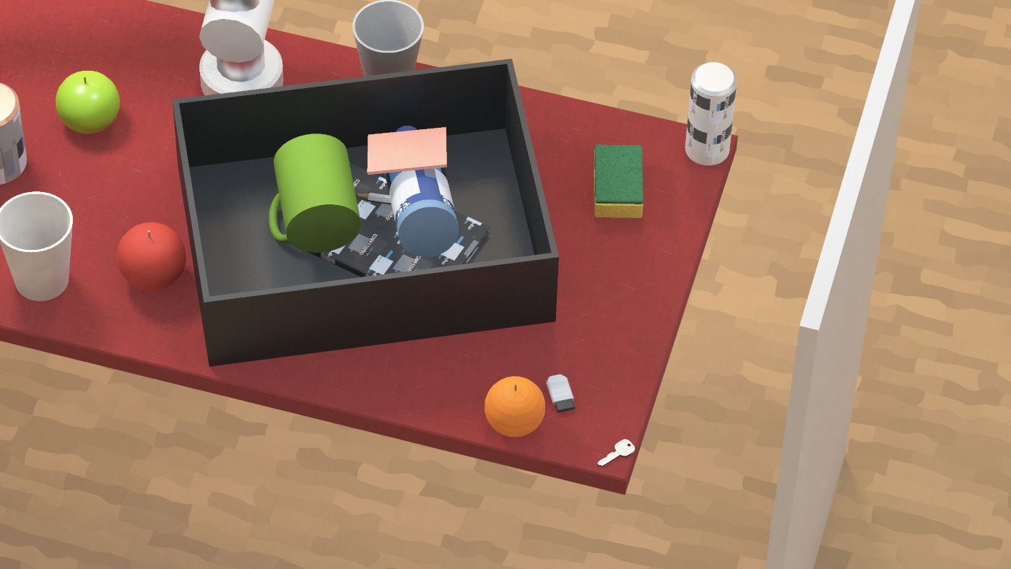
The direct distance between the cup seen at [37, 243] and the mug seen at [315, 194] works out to 0.33m.
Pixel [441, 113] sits 4.15m from the camera.
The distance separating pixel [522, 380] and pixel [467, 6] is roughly 1.35m.
